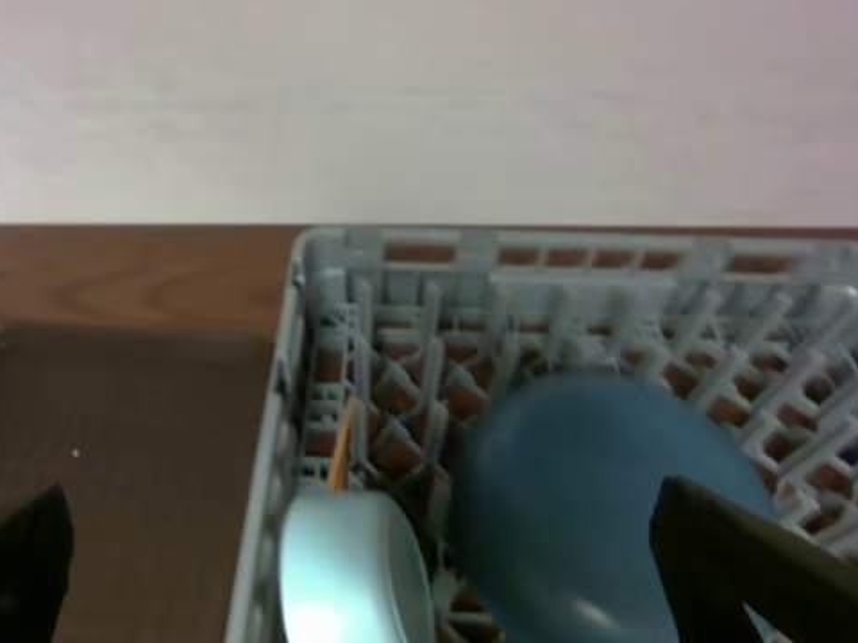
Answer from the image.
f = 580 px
The lateral correction needed for the grey dishwasher rack seen at (560,340) is to the right.
The forward distance from the fingertips along the approach axis to the white bowl seen at (354,572) is 0.129 m.
The gripper is lined up with the white bowl seen at (354,572) once it moves 0.002 m left and 0.154 m down.
As far as I can tell, the dark-blue plate seen at (597,483) is 0.334 m from the camera.
The lateral correction needed for the dark-blue plate seen at (597,483) is to the right.
